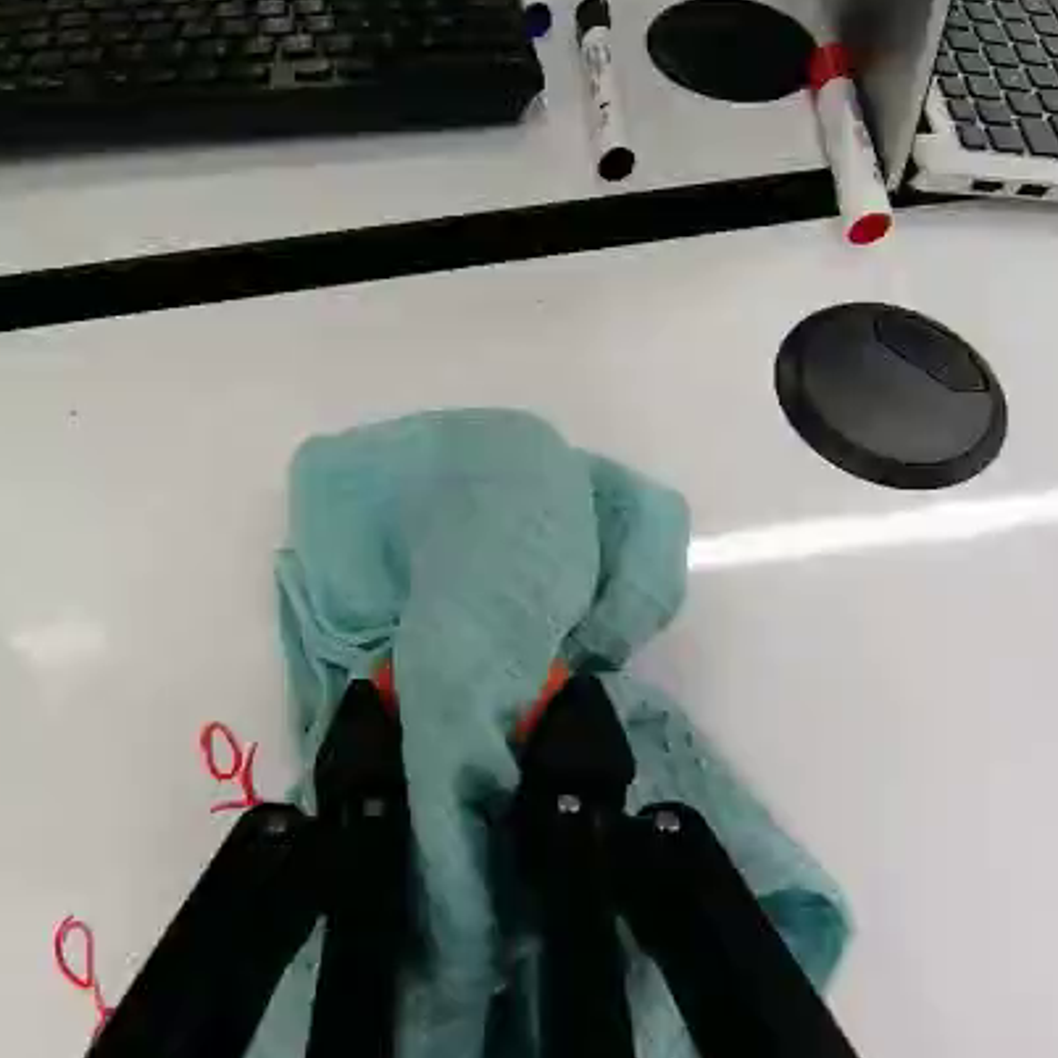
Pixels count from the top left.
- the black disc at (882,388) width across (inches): 3.6
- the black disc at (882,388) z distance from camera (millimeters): 251
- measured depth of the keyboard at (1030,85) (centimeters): 30.0
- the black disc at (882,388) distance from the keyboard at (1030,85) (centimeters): 20.6
